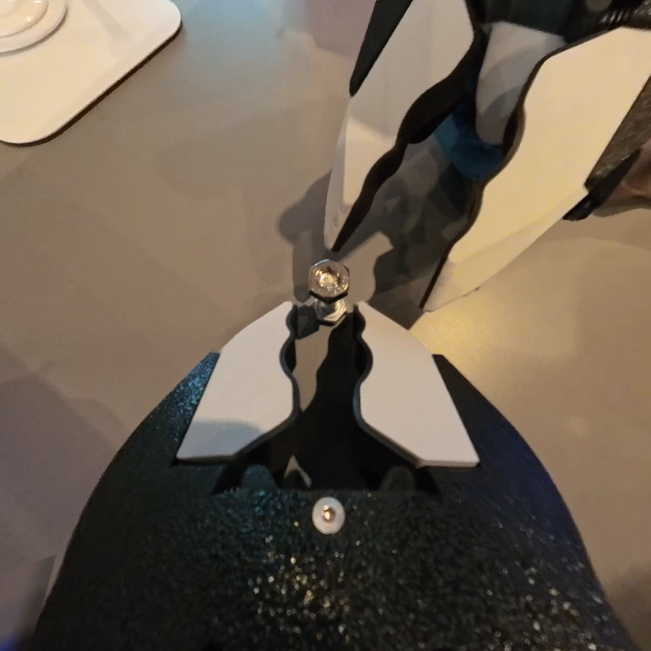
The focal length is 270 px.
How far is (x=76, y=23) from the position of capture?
212 millimetres

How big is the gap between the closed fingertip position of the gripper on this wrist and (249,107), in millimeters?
163

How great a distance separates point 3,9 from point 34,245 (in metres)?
0.20

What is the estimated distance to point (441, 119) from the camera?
0.13m

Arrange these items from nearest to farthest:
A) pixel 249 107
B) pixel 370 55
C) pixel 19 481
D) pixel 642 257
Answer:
pixel 370 55 → pixel 19 481 → pixel 642 257 → pixel 249 107

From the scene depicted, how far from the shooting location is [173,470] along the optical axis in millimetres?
60

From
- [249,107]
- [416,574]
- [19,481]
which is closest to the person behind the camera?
[416,574]

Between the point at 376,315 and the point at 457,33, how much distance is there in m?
0.10

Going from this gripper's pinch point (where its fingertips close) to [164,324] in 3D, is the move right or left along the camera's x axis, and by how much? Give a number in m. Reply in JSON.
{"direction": "left", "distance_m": 0.089}

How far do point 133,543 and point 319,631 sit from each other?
36 mm

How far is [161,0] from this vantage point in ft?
0.72

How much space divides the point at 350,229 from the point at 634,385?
6.60 inches

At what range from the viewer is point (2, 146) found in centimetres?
18.4

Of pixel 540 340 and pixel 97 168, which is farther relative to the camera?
pixel 97 168

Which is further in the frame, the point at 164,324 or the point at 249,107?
the point at 249,107

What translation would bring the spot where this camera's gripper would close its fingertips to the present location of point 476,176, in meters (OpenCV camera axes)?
(0.085, -0.074, 0.010)

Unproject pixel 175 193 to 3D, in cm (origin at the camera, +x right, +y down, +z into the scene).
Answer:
(-9.5, -8.4, 17.4)

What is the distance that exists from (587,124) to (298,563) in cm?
12.9

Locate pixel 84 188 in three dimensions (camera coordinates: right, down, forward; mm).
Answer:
(-154, -88, 175)

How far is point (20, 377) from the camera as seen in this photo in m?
0.14

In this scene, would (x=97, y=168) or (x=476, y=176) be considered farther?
(x=97, y=168)

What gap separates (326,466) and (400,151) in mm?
139

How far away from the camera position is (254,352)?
3.71 inches

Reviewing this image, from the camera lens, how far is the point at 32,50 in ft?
0.67

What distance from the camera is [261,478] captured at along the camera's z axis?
0.06 meters

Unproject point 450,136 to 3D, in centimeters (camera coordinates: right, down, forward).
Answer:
(6.8, -10.3, 14.9)

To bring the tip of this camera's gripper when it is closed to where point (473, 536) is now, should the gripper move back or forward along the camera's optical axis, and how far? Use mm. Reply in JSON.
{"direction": "back", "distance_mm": 97}
